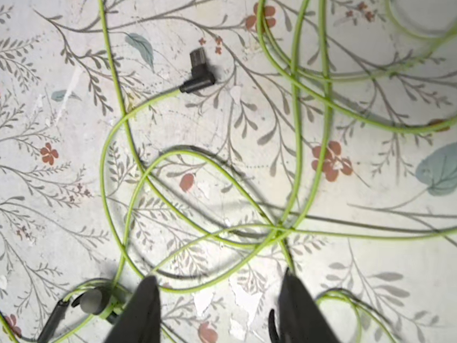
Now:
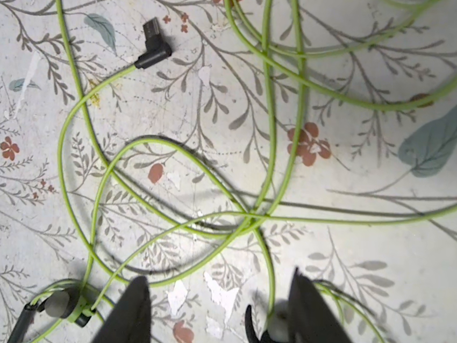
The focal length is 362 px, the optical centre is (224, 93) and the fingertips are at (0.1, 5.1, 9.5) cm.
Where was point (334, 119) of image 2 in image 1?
[356, 139]
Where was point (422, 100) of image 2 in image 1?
[439, 125]
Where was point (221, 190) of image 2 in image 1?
[249, 201]
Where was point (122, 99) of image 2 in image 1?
[158, 112]
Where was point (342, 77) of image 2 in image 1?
[365, 101]
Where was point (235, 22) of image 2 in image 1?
[266, 47]
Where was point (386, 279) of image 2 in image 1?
[402, 290]
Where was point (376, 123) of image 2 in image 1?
[395, 145]
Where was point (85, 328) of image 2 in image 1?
[113, 325]
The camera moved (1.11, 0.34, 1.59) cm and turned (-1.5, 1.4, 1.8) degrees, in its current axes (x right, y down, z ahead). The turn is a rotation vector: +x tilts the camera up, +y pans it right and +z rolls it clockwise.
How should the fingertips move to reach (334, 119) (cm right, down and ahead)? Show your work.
Match in image 1: (356, 139)
Lens distortion: small
With the camera's turn undone = (356, 139) rotated by (1.5, -1.4, -1.8) degrees = (347, 125)
Shift in x = 347 - 334 = 13 px
Pixels from centre = 347 - 224 = 123 px
Depth = (focal length · move right - pixels from centre · move ahead) / shift = (362 · 1.11 - 123 · 1.59) / 13 = (401.82 - 195.57) / 13 = 206.25 / 13 = 15.9 cm
Right of the camera = (x - centre x) · depth / focal length = (334 - 224) · 15.9 / 362 = 4.8 cm
Down from the camera = (y - centre y) · depth / focal length = (119 - 93) · 15.9 / 362 = 1.1 cm
From the fingertips = (right, down, depth) - fingertips = (4.8, 1.1, 15.9) - (0.1, 5.1, 9.5) = (4.7, -4.0, 6.4) cm
If I closed now, would that point be between the fingertips? no
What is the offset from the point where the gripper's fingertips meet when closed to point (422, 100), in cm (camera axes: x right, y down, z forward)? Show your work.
Match in image 1: (439, 125)
Lens distortion: small
With the camera's turn undone = (439, 125) rotated by (1.5, -1.4, -1.8) degrees = (428, 109)
Shift in y = 109 - 100 = 9 px, too small to triangulate
Depth ≈ 14.5 cm
Right of the camera = (x - centre x) · depth / focal length = (422 - 224) · 14.5 / 362 = 7.9 cm
Down from the camera = (y - centre y) · depth / focal length = (100 - 93) · 14.5 / 362 = 0.3 cm
From the fingertips = (right, down, depth) - fingertips = (7.9, 0.3, 14.5) - (0.1, 5.1, 9.5) = (7.8, -4.8, 5.0) cm
If I closed now, would that point be between the fingertips? no
